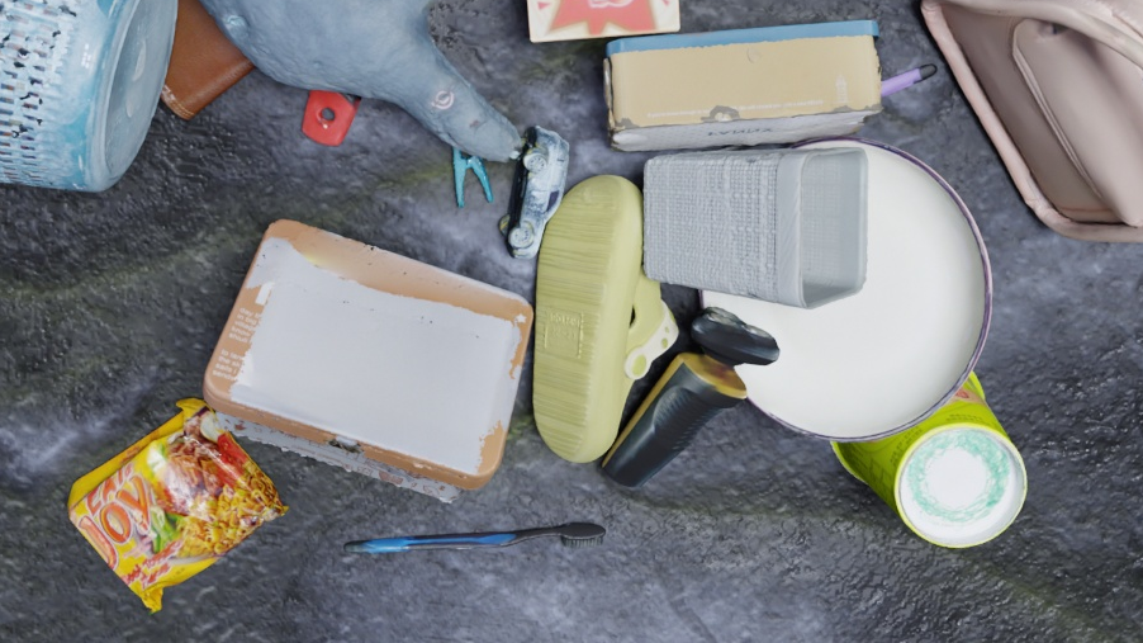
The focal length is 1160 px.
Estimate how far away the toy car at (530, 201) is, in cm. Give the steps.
Edge pixels: (553, 130), (519, 259)
Actual size parallel to the image plane ≈ 8.9 cm
Size in pixels = √((553 - 519)² + (259 - 130)²) = 133 px
Depth = focal length · actual size / size in pixels = 1160 · 8.9 / 133 = 77.6 cm
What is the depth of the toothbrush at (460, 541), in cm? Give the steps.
Edge pixels: (344, 544), (605, 532)
Actual size parallel to the image plane ≈ 18.7 cm
Size in pixels = √((605 - 344)² + (544 - 532)²) = 261 px
Depth = focal length · actual size / size in pixels = 1160 · 18.7 / 261 = 83.1 cm
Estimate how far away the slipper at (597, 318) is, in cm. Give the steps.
Edge pixels: (602, 175), (595, 461)
Actual size parallel to the image plane ≈ 19.1 cm
Size in pixels = √((602 - 595)² + (461 - 175)²) = 286 px
Depth = focal length · actual size / size in pixels = 1160 · 19.1 / 286 = 77.5 cm
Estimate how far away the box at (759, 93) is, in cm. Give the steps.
Edge pixels: (604, 95), (882, 74)
Actual size parallel to the image plane ≈ 17.6 cm
Size in pixels = √((882 - 604)² + (95 - 74)²) = 279 px
Depth = focal length · actual size / size in pixels = 1160 · 17.6 / 279 = 73.2 cm
